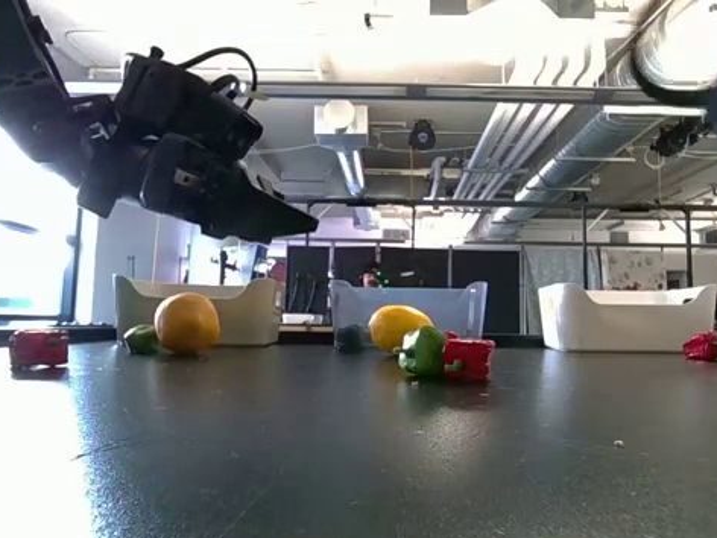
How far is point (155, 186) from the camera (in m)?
0.344
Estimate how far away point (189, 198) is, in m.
0.386
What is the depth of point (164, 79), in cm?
44.7
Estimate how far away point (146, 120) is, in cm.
44.0
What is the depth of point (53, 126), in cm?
40.6
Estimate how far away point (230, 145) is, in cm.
43.7
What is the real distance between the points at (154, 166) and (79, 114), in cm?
12.9
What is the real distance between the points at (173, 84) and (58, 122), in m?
0.099
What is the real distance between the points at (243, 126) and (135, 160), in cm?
9.5
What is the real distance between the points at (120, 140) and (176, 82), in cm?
7.2
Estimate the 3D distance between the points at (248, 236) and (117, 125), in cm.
16.7
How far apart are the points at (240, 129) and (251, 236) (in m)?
0.094
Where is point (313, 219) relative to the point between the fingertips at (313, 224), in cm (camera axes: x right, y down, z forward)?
0.1, -0.3, -0.4
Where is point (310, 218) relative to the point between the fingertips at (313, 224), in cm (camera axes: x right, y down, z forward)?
-0.2, -0.5, -0.4
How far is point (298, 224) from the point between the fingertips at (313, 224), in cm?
1.3
